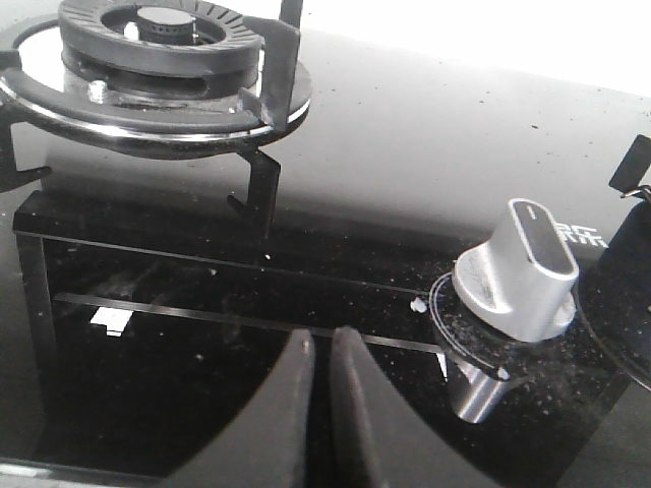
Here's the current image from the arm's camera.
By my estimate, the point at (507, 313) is 167 mm from the camera.
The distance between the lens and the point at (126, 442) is 126 mm.
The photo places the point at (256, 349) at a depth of 157 mm.
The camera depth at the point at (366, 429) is 69 mm.
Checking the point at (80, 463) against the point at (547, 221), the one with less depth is the point at (80, 463).
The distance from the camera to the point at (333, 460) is 89 mm.
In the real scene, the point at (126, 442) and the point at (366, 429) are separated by 83 mm, point to point.
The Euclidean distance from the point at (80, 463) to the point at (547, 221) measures 158 mm.
